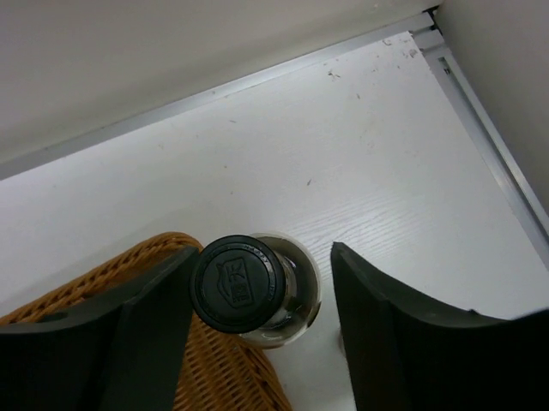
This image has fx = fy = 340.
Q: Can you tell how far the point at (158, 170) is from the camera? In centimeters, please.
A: 39 cm
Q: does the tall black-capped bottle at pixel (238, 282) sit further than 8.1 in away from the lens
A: no
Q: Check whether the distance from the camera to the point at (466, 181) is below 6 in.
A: no
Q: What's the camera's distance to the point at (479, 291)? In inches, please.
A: 13 in
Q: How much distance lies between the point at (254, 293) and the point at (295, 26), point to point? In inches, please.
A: 14 in
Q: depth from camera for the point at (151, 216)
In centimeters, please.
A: 38 cm
